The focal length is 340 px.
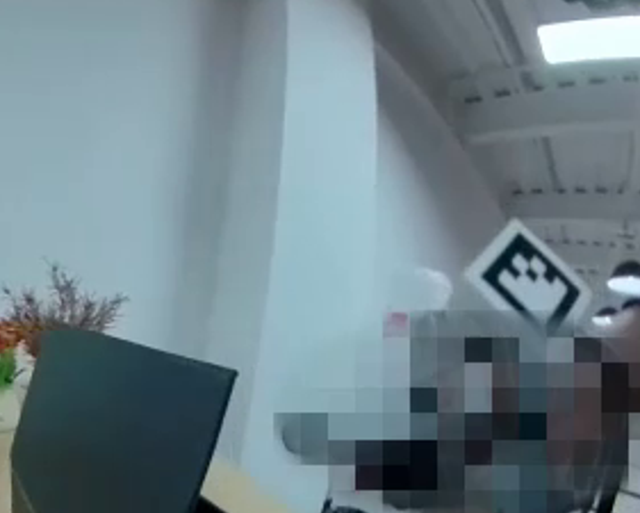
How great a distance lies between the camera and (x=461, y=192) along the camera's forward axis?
124.64 inches

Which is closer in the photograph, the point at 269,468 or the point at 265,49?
the point at 269,468

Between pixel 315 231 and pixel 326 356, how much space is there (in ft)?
1.325

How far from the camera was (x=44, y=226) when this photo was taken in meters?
0.711

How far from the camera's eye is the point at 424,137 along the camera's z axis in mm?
2635

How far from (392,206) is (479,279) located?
203.4cm

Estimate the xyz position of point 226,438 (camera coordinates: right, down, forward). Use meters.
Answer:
(-0.251, 0.537, 0.903)

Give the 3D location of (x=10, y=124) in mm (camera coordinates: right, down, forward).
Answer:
(-733, -411, 664)

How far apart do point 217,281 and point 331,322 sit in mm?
399

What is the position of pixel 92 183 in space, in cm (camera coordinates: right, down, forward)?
(-59.4, -23.9, 82.8)

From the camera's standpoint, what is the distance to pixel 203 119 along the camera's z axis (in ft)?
3.771

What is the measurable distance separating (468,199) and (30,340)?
345.3 centimetres

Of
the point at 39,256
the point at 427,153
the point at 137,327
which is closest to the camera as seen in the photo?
the point at 39,256

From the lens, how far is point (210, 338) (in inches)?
41.50

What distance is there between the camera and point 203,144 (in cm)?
113.7

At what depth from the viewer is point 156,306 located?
93.9 cm

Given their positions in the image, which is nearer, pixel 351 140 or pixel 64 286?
pixel 64 286

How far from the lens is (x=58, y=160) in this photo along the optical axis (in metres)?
0.758

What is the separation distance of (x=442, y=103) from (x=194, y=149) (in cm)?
238.5

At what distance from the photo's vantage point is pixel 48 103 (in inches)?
29.56

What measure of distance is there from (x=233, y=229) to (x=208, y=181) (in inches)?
7.38

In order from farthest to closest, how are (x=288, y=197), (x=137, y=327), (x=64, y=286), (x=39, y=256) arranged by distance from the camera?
1. (x=288, y=197)
2. (x=137, y=327)
3. (x=39, y=256)
4. (x=64, y=286)

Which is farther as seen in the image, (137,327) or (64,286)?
(137,327)
